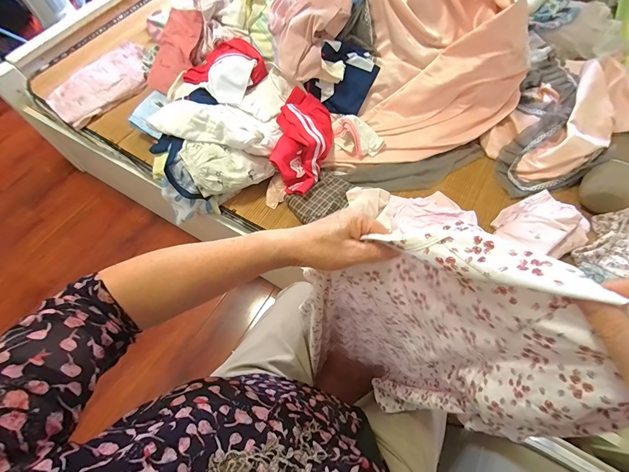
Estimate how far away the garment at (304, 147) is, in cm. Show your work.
Edge pixels: (322, 105), (285, 191)
Actual span ≈ 25.6 cm
Apparent span = √((322 - 285)² + (191 - 105)²) = 94 px
Focal length ≈ 310 px
Distance from the camera = focal length × actual span / apparent span = 310 × 25.6 / 94 = 84.4 cm
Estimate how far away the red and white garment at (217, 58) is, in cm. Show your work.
Edge pixels: (251, 45), (207, 91)
Actual span ≈ 17.8 cm
Apparent span = √((251 - 207)² + (91 - 45)²) = 64 px
Distance from the camera = focal length × actual span / apparent span = 310 × 17.8 / 64 = 86.2 cm
